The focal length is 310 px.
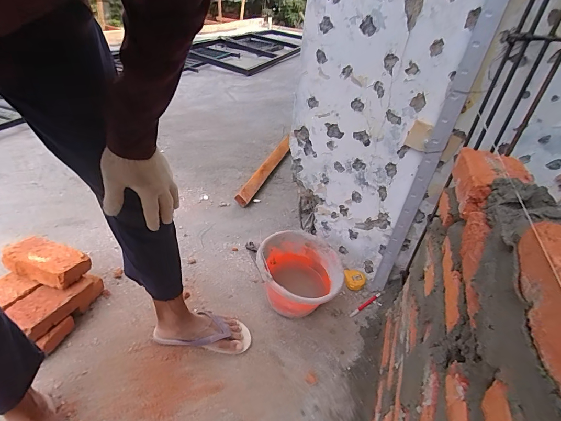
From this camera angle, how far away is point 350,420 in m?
0.697

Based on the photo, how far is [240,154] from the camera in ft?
5.946

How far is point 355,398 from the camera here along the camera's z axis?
28.97 inches

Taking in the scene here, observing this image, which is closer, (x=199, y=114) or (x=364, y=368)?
(x=364, y=368)

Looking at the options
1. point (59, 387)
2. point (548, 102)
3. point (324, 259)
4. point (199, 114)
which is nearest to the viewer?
point (548, 102)

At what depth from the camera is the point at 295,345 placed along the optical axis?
0.840 metres

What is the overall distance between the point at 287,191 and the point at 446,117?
2.829 ft

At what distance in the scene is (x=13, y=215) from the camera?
3.816ft

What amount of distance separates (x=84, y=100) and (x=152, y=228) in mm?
229

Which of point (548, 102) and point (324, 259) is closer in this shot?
point (548, 102)

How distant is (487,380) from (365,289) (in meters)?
0.770

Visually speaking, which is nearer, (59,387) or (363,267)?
(59,387)

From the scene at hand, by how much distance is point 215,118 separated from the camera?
7.502ft

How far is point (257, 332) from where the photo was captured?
2.850ft

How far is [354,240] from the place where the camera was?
1004mm

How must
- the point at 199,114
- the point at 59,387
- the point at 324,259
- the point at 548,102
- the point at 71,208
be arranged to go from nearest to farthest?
the point at 548,102 < the point at 59,387 < the point at 324,259 < the point at 71,208 < the point at 199,114

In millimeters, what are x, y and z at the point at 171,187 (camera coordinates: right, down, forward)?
(-195, -42, 557)

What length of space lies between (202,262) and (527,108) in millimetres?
956

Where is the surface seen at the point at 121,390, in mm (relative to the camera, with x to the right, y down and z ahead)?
(-366, 413, 717)

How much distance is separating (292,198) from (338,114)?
65.7cm

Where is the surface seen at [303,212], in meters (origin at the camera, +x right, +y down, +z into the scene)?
(0.095, 0.007, 1.273)

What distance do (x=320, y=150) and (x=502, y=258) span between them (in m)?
0.635

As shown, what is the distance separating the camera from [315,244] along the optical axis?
0.950 m
